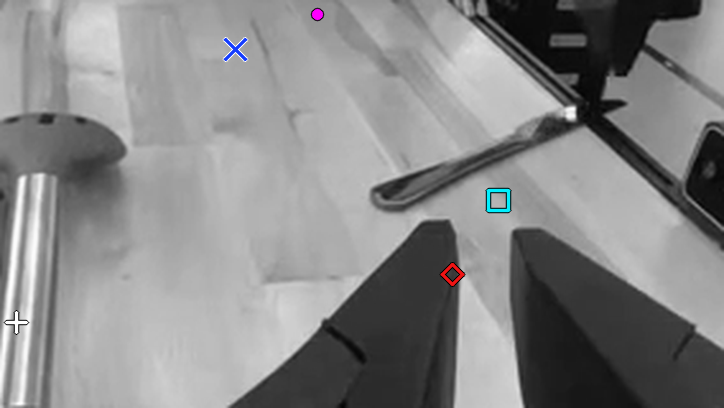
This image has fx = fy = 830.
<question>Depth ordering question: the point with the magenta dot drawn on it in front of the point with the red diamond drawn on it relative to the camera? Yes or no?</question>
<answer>No.</answer>
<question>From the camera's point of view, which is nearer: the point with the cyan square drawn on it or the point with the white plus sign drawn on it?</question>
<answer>point with the white plus sign drawn on it</answer>
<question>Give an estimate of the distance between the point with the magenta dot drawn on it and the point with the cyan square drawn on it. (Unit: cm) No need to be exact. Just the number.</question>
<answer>27</answer>
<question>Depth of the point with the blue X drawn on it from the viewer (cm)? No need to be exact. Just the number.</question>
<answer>55</answer>
